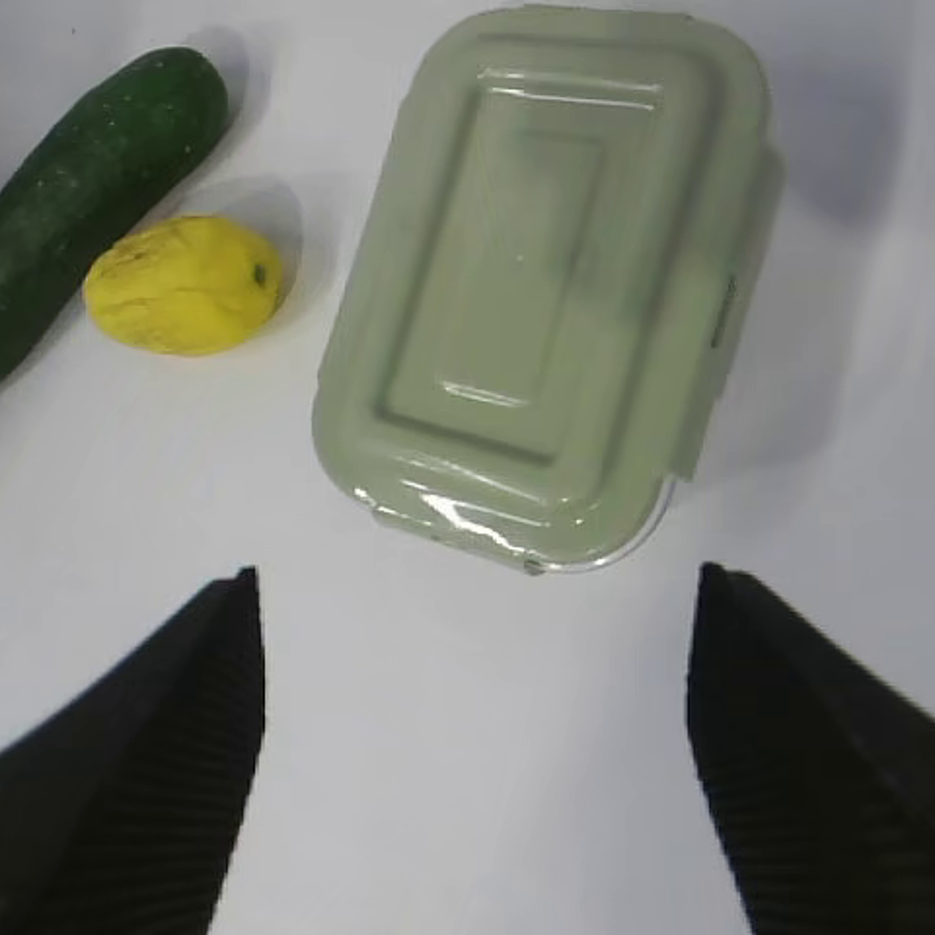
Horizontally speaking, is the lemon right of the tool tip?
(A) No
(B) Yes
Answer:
A
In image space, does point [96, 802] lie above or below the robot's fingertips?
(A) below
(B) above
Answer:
A
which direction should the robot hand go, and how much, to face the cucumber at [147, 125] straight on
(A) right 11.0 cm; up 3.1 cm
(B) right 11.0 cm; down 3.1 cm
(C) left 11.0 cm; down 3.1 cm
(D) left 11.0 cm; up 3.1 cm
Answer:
D
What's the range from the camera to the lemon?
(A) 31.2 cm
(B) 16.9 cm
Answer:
A
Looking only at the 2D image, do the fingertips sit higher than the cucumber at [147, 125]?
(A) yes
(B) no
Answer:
B
